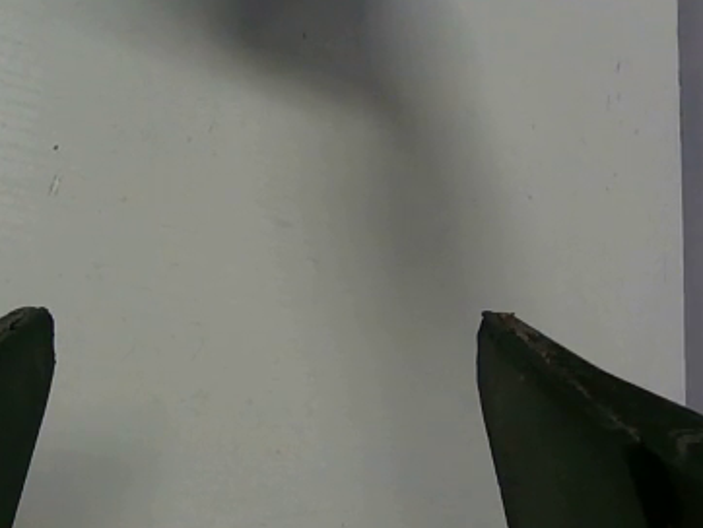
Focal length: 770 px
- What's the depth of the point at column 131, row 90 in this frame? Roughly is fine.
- Around 10in
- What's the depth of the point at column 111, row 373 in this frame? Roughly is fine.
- Around 10in
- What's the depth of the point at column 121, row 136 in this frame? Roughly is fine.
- Around 10in
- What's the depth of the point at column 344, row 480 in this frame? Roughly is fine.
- Around 13in
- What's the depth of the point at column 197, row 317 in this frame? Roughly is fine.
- Around 11in
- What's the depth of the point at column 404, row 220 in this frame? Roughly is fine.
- Around 15in
